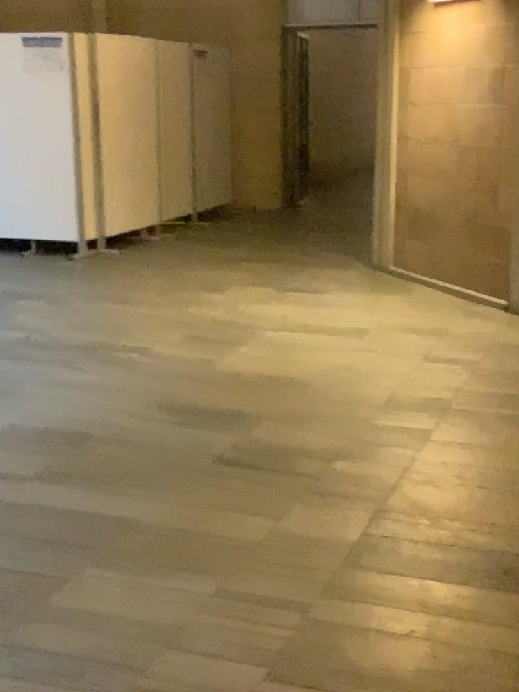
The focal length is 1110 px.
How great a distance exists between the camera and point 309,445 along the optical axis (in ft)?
14.9

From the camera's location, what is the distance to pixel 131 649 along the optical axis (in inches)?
116

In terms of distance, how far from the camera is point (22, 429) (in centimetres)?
474

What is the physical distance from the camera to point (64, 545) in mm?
3596

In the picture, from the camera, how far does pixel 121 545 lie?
3.60 metres

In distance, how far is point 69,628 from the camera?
3045 mm

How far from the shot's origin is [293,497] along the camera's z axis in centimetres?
402

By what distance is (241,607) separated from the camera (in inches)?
125
